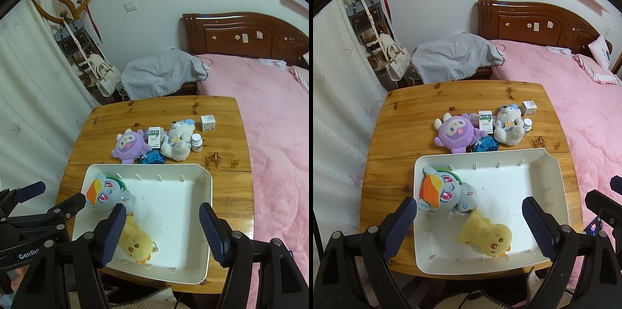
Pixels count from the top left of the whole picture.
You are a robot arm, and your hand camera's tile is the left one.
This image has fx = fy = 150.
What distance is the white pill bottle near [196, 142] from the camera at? Somewhere near 369mm.
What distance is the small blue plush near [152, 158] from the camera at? Somewhere near 395mm.
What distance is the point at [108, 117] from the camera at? Somewhere near 596mm.
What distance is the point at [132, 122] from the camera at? Somewhere near 539mm.
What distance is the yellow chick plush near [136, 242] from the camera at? Somewhere near 264mm.
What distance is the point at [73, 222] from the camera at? Somewhere near 388mm.
